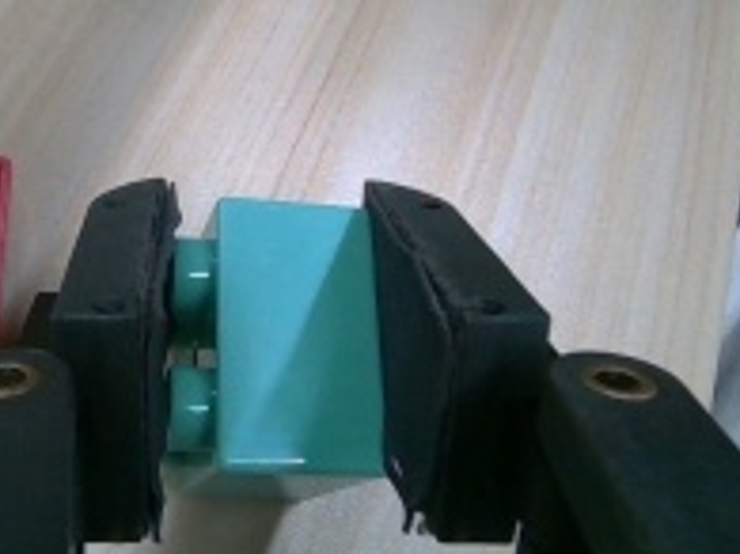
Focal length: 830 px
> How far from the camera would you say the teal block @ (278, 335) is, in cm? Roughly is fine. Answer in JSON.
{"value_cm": 8}
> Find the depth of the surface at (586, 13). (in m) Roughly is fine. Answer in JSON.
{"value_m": 0.17}
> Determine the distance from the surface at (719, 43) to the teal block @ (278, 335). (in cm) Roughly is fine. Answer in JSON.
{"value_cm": 14}
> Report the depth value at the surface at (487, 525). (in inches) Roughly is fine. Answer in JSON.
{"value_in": 3}
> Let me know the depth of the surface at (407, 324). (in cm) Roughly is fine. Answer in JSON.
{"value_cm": 8}
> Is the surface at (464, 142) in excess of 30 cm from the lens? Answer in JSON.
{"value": false}
